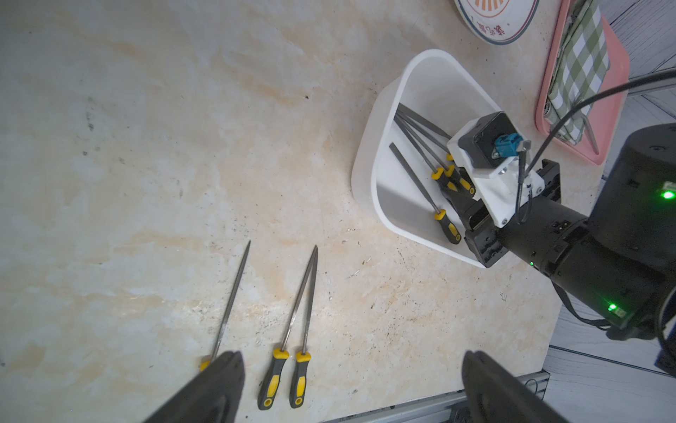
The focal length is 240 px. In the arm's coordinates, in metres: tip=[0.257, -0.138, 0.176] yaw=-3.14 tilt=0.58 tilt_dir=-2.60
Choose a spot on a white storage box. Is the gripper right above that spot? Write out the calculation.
White storage box: pixel (435, 87)
Going straight down, the gripper lands at: (263, 246)
Error right in the picture ~ 0.181 m
Error up in the picture ~ 0.153 m
Picture right, in the arm's axes = (cos(yaw), sin(yaw)) = (cos(-3.14), sin(-3.14)) = (-1.000, -0.002)
Picture up, in the arm's axes = (-sin(yaw), cos(yaw)) = (0.002, -1.000)
Move = error right * picture right + error up * picture up = 0.181 * (-1.000, -0.002) + 0.153 * (0.002, -1.000) = (-0.181, -0.153) m
New position = tip + move = (0.257, -0.138) + (-0.181, -0.153) = (0.076, -0.291) m
Length of the move = sqrt((-0.181)**2 + (-0.153)**2) = 0.237 m
Lined up (within 0.02 m)? 0.237 >= 0.02, so no
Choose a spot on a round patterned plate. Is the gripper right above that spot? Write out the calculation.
Round patterned plate: pixel (498, 19)
Going straight down, the gripper lands at: (263, 246)
Error right in the picture ~ 0.313 m
Error up in the picture ~ 0.255 m
Picture right, in the arm's axes = (cos(yaw), sin(yaw)) = (cos(-3.14), sin(-3.14)) = (-1.000, -0.002)
Picture up, in the arm's axes = (-sin(yaw), cos(yaw)) = (0.002, -1.000)
Move = error right * picture right + error up * picture up = 0.313 * (-1.000, -0.002) + 0.255 * (0.002, -1.000) = (-0.312, -0.256) m
New position = tip + move = (0.257, -0.138) + (-0.312, -0.256) = (-0.055, -0.394) m
Length of the move = sqrt((-0.312)**2 + (-0.256)**2) = 0.404 m
Lined up (within 0.02 m)? 0.404 >= 0.02, so no
